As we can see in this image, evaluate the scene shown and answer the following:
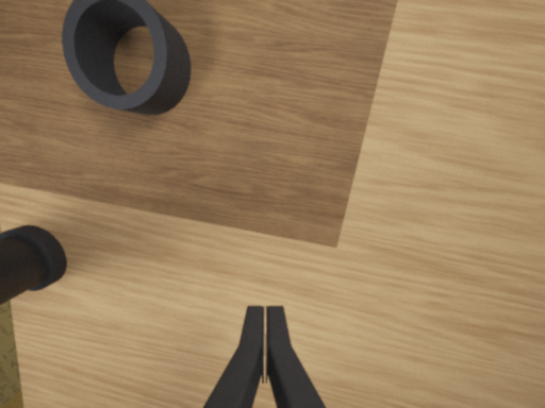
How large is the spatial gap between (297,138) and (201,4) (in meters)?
0.162

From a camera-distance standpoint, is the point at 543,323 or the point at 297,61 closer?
the point at 297,61

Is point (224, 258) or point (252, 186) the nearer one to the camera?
point (252, 186)

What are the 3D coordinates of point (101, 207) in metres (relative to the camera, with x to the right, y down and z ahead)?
(-0.219, 0.005, 0.309)

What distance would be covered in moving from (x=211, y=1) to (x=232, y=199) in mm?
201

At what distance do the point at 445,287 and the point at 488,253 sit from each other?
5.8 cm

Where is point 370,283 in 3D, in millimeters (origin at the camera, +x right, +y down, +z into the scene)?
(119, 95, 291)

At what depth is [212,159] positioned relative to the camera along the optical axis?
0.276 metres

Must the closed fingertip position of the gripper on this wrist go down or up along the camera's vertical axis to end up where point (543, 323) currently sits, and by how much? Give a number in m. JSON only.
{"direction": "down", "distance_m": 0.068}

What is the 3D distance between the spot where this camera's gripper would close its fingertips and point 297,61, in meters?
0.237

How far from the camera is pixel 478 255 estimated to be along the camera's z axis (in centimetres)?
26.8

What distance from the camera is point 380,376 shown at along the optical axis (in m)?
0.320

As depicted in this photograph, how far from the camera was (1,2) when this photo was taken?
0.860 feet

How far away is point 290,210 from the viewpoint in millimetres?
280

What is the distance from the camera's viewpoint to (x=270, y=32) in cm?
23.9

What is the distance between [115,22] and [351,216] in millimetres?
313

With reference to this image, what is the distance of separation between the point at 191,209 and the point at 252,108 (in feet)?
0.456

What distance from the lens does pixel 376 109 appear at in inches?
9.66

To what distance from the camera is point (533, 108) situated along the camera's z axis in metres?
0.229

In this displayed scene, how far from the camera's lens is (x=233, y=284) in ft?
1.027

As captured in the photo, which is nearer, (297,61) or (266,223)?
(297,61)

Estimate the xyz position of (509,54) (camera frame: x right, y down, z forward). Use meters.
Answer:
(0.218, -0.137, 0.222)

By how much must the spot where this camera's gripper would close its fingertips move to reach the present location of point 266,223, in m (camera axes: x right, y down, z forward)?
(-0.003, -0.047, 0.141)

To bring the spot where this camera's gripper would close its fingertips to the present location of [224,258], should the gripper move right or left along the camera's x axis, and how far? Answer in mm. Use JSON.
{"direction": "left", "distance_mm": 57}

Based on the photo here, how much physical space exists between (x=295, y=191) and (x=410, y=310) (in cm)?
20.3
